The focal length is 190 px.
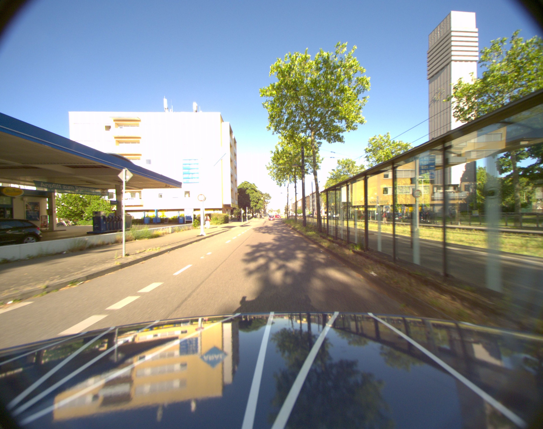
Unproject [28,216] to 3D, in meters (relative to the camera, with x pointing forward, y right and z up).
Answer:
(17.01, -21.79, 0.05)

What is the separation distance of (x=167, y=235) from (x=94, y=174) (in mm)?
6880

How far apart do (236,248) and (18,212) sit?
21.2 metres

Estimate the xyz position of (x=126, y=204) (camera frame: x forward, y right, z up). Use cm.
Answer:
(3298, -2523, 213)

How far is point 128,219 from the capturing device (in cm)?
1971

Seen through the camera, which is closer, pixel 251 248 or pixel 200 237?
pixel 251 248

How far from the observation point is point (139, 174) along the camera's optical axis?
14.5 meters

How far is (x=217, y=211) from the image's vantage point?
35840 mm

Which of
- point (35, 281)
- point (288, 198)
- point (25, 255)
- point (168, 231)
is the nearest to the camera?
point (35, 281)

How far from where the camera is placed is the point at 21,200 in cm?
1656

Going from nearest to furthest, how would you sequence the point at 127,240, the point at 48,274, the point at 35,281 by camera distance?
the point at 35,281, the point at 48,274, the point at 127,240

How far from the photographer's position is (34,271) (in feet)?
18.7

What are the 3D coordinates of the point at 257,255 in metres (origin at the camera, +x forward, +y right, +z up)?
(7.75, -0.63, -1.59)

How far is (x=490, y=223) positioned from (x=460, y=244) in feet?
27.7

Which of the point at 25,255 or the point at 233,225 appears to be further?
the point at 233,225

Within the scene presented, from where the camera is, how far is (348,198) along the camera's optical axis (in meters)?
7.03

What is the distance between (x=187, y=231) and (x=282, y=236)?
10255 millimetres

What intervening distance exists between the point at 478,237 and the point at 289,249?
10.7 meters

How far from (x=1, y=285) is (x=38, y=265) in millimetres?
2252

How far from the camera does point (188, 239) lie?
12636 millimetres

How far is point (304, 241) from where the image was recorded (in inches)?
434

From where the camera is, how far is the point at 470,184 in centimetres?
3759

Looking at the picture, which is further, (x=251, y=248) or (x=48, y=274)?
(x=251, y=248)
